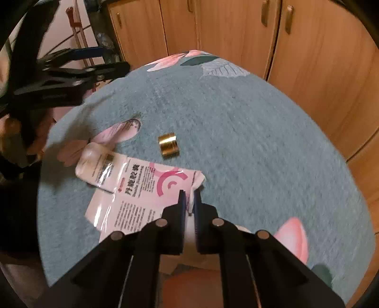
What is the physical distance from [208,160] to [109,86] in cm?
26.6

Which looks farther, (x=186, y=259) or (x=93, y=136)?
(x=93, y=136)

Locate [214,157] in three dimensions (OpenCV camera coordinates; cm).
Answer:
(2.4, 0.0, 15.0)

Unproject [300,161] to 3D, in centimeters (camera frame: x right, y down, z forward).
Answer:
(12.8, 0.5, 13.6)

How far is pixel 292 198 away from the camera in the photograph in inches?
4.63

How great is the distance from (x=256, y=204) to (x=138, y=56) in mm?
1150

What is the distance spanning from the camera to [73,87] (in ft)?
0.24

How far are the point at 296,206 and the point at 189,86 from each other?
0.726 feet

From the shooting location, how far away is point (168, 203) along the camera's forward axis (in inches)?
5.03

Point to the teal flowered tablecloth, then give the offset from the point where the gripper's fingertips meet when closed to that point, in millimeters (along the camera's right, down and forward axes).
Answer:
(236, 118), offset (58, -87, 46)

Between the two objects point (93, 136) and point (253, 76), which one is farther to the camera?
point (253, 76)

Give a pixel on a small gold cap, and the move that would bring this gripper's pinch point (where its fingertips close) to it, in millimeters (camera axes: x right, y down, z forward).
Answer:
(169, 145), offset (-23, -49, 16)

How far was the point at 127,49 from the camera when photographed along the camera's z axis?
29.34 inches

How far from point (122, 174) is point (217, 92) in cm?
17.3

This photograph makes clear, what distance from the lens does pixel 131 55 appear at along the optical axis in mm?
795

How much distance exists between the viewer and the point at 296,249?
0.301 feet

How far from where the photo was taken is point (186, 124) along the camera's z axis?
17.4 cm

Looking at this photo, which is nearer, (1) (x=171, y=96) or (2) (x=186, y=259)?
(2) (x=186, y=259)

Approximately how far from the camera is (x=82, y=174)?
14.5cm
